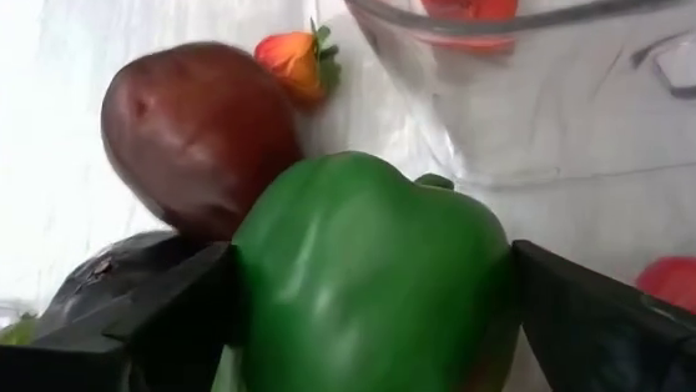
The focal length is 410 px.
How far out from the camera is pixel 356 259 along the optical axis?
0.272ft

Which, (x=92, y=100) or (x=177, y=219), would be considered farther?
(x=92, y=100)

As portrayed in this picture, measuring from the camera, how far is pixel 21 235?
0.203m

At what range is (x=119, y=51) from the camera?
0.702 ft

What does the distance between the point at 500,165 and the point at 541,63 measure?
0.042 metres

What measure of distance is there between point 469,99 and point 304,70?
6.4cm

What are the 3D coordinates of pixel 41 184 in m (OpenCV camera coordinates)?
(-0.163, -0.006, 0.207)

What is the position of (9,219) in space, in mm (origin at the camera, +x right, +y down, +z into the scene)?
(-181, 12, 208)

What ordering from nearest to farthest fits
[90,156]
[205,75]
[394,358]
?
[394,358]
[205,75]
[90,156]

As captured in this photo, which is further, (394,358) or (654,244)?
(654,244)

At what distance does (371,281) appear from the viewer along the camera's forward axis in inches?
3.20

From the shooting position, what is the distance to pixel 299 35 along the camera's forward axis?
0.512ft

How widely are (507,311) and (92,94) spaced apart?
8.88 inches

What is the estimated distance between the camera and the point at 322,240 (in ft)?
0.281

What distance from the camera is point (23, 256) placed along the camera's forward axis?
7.87 inches

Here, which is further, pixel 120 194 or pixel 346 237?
pixel 120 194

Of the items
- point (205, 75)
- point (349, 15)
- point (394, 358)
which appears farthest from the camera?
point (349, 15)

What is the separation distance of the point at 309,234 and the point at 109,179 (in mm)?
156

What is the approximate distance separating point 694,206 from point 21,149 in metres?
0.306

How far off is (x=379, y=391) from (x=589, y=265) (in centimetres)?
9.2

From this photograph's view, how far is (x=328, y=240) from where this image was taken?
0.280 feet

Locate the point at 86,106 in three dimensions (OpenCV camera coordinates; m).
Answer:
(-0.141, -0.048, 0.211)

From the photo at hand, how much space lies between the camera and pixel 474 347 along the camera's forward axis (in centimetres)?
8.7
